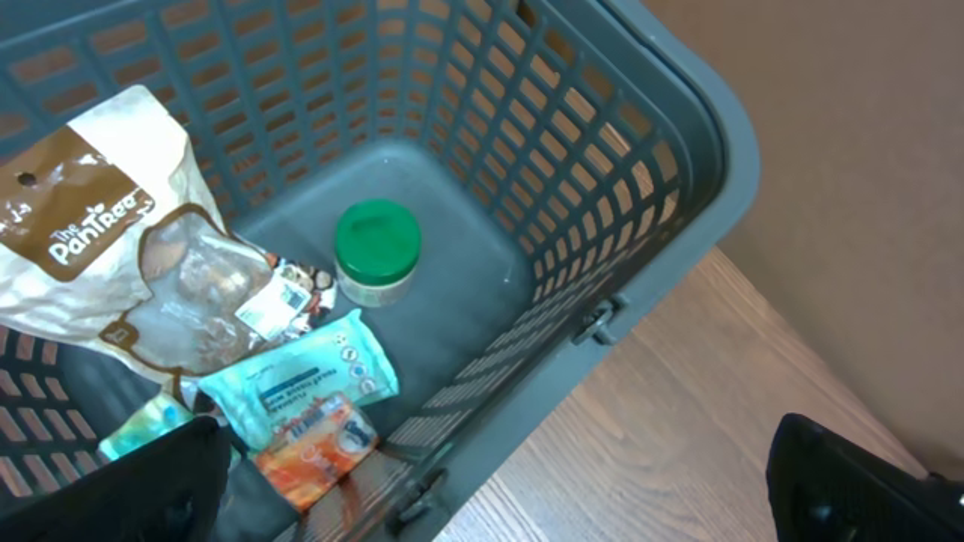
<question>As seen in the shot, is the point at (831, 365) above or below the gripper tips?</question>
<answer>above</answer>
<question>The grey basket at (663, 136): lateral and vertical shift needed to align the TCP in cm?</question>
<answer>right 10.8, up 1.6</answer>
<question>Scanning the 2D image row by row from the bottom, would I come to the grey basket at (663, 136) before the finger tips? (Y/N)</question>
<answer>N</answer>
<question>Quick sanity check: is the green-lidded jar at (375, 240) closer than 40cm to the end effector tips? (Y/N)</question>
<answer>Y</answer>
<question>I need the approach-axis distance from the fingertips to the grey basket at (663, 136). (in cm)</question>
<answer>23.0</answer>
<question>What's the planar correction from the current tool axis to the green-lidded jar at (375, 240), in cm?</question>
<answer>left 8.3, down 7.2</answer>
